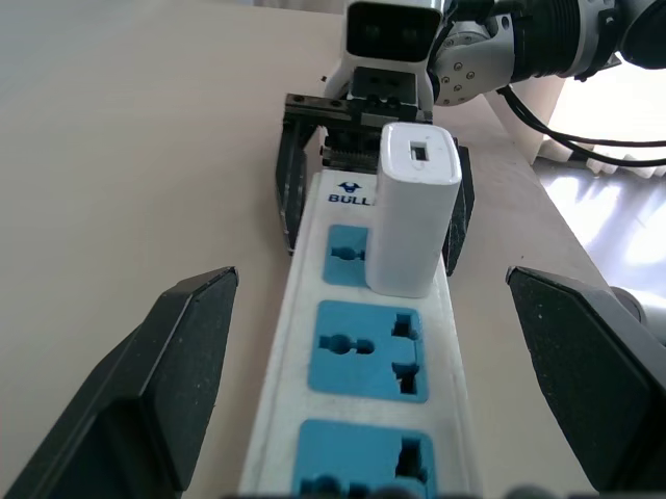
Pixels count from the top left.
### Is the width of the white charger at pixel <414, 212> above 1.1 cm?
Yes.

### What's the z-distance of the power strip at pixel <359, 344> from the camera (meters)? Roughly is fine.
0.13 m.

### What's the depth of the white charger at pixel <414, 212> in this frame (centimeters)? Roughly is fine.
12 cm.

